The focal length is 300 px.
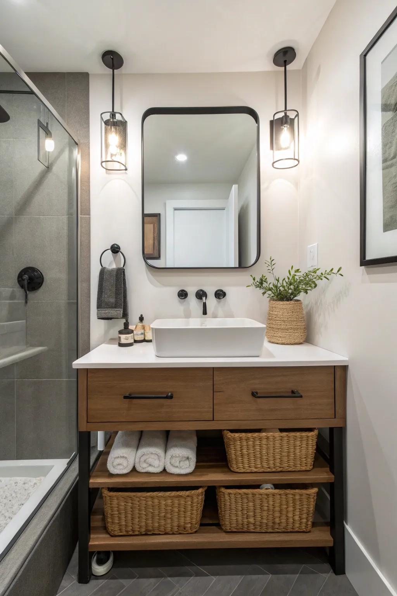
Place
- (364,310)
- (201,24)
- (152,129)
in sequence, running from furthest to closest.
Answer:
(152,129) > (201,24) > (364,310)

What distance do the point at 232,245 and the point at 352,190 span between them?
2.17ft

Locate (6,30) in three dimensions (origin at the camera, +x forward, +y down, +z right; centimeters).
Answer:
(140, -124, -89)

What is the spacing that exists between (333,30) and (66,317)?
5.95 feet

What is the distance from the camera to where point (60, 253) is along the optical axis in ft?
5.10

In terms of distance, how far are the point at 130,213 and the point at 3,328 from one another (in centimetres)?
85

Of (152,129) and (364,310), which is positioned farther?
(152,129)

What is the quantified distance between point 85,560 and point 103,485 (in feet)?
0.98

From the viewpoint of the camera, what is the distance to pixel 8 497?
1370 millimetres

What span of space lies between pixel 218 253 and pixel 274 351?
0.63m

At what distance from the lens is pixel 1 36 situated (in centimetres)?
144

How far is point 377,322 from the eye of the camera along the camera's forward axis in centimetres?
101

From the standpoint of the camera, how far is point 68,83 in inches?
66.2

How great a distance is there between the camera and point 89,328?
1.71 meters

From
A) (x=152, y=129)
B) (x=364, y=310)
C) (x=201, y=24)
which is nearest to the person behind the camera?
(x=364, y=310)

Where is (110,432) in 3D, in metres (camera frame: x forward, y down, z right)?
(1.65, 0.73, -0.48)

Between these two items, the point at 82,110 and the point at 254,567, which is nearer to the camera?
the point at 254,567

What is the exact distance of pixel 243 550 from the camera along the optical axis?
51.3 inches

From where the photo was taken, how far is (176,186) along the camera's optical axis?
1.66m

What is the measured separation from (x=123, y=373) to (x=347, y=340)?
2.88ft

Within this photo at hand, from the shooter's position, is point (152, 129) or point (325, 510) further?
point (152, 129)

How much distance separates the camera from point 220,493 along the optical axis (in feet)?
3.91

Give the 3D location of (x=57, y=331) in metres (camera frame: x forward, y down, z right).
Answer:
(1.56, 0.17, -0.73)
